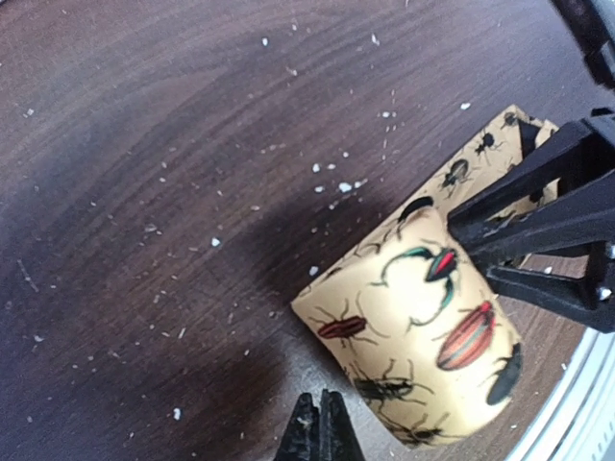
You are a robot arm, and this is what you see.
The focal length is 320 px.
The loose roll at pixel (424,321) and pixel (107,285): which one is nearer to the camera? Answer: Closer: the loose roll at pixel (424,321)
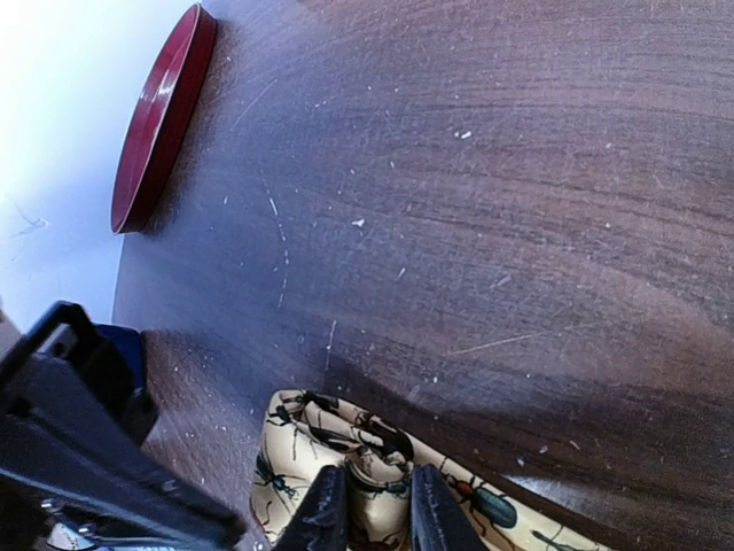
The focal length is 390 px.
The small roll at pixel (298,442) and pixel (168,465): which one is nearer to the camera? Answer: Closer: the small roll at pixel (298,442)
